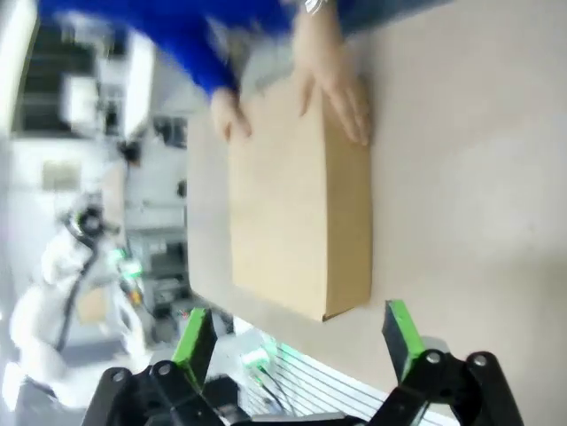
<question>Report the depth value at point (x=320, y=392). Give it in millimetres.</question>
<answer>~764 mm</answer>
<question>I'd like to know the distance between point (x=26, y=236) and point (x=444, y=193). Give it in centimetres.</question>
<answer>~575.7 cm</answer>
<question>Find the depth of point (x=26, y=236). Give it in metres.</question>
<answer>~4.006 m</answer>
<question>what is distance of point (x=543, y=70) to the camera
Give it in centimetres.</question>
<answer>~25.8 cm</answer>
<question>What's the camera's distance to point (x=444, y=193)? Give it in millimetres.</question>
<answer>~382 mm</answer>
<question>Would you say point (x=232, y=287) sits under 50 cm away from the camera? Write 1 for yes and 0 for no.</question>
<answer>0</answer>
